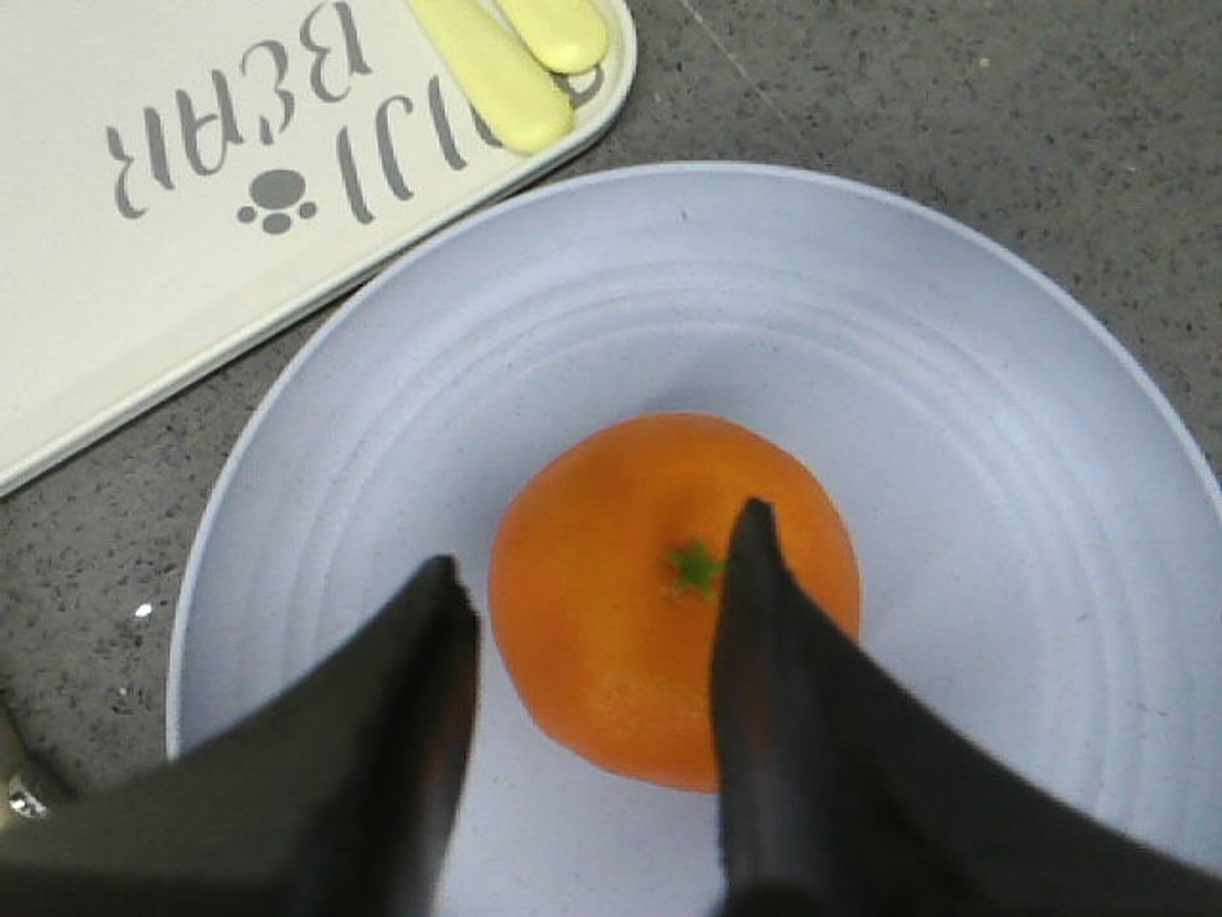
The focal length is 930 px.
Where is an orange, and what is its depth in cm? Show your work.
Position in the image: (608, 549)
Edges: (541, 724), (785, 454)
Apparent size = √((785 - 541)² + (724 - 454)²) = 364 px
Real size ≈ 7.0 cm
Depth = focal length · real size / apparent size = 930 · 7.0 / 364 = 17.9 cm
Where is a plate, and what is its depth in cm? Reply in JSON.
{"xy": [1028, 501], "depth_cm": 22.2}
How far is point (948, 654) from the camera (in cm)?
21.9
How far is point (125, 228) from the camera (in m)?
0.257
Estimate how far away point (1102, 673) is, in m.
0.209
